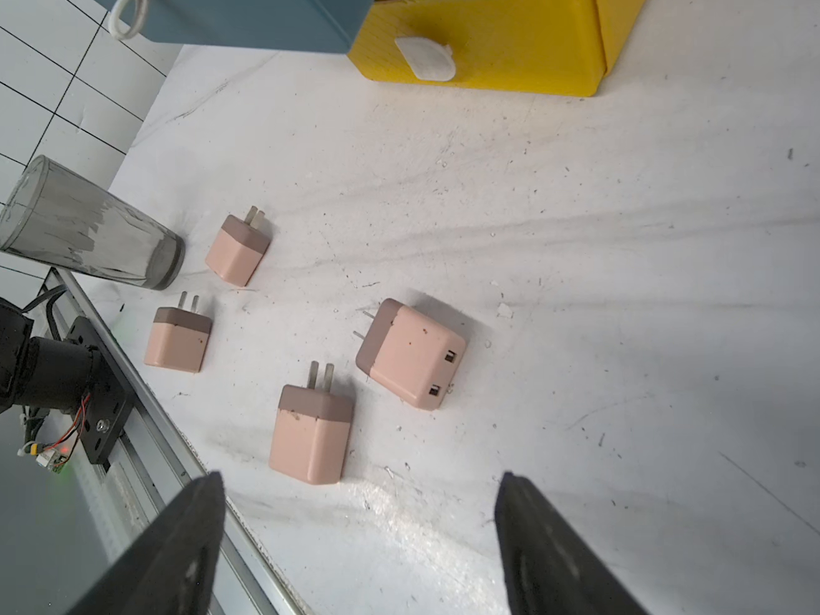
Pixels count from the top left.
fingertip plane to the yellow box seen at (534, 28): 167mm
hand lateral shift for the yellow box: 83mm to the right
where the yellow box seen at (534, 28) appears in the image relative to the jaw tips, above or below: above
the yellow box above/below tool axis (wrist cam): 91mm up
